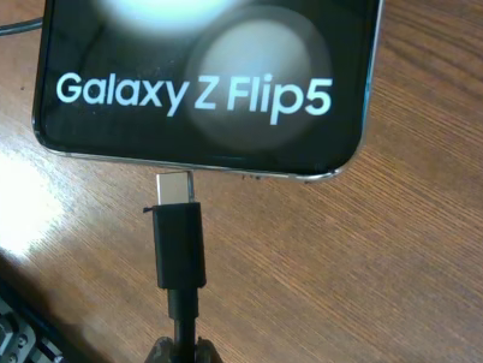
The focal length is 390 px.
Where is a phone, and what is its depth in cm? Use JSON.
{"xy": [219, 84], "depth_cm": 7.8}
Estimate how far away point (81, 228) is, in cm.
35.3
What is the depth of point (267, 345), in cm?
29.1
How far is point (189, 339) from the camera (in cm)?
8.7
